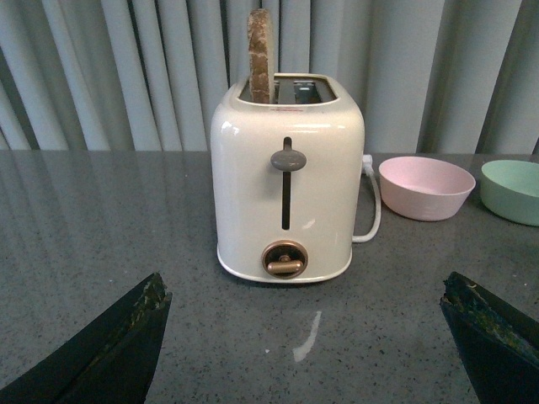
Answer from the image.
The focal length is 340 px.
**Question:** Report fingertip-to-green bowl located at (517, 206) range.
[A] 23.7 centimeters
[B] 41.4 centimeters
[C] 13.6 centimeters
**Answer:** B

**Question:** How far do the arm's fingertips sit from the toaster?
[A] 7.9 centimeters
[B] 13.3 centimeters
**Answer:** B

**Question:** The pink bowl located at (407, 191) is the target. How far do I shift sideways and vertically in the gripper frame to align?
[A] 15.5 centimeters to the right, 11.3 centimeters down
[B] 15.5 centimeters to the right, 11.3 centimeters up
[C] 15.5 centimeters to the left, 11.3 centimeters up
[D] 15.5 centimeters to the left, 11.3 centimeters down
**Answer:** A

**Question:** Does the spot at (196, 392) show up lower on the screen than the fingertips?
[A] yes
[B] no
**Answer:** A

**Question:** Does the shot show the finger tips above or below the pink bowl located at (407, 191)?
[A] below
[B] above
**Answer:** A

